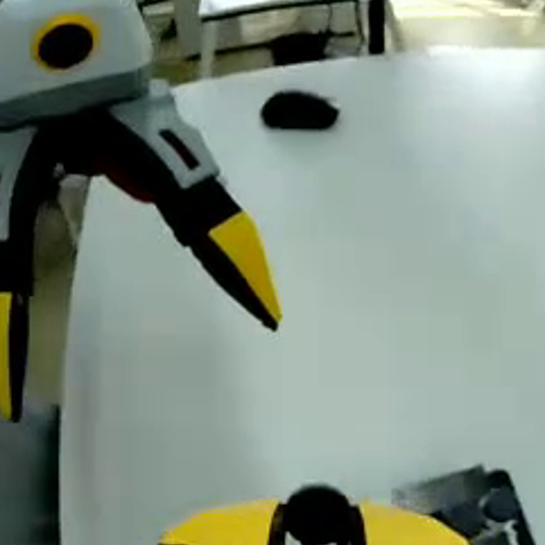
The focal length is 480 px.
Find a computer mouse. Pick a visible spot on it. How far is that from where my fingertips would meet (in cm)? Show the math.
Where the fingertips would meet: pixel (320, 499), depth ≈ 12.5 cm
Computer mouse: pixel (290, 107), depth ≈ 56.6 cm
Ahead = object depth - fingertip depth = 56.6 - 12.5 = 44.1 cm
Right of the fingertips ≈ -2.3 cm
Down from the fingertips ≈ -27.4 cm
Total distance = sqrt(ahead^2 + right^2 + down^2) = sqrt(44.1^2 + (-2.3)^2 + (-27.4)^2) = 52.0 cm
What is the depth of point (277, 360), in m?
0.354
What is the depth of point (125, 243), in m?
0.449
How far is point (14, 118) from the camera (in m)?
0.175
